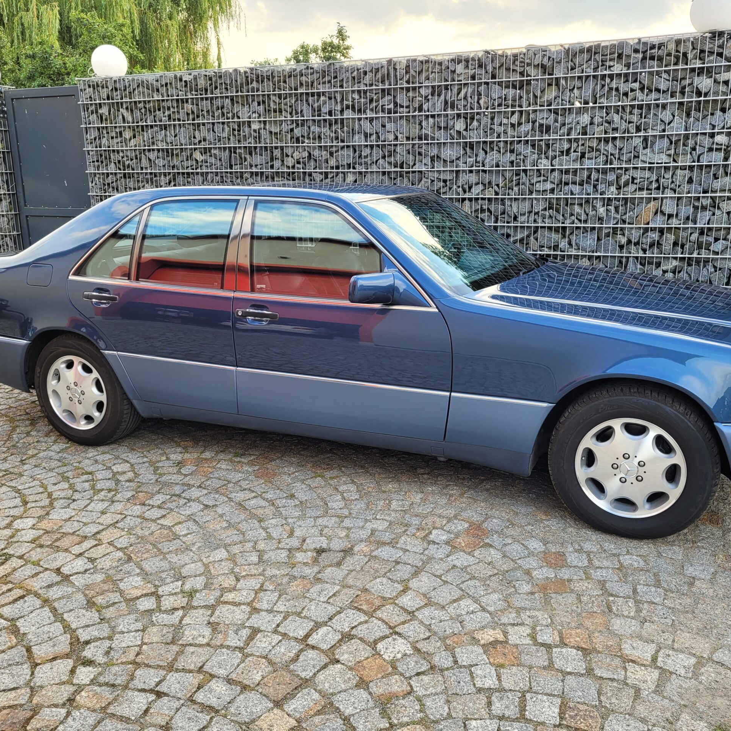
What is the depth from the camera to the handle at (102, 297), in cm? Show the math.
Edges: (82, 295), (118, 298)
Real span parallel to the image plane: about 19.2 cm
Apparent span = sqrt((118 - 82)^2 + (298 - 295)^2) = 36 px
Focal length: about 730 px
Depth = focal length * real span / apparent span = 730 * 19.2 / 36 = 389.3 cm
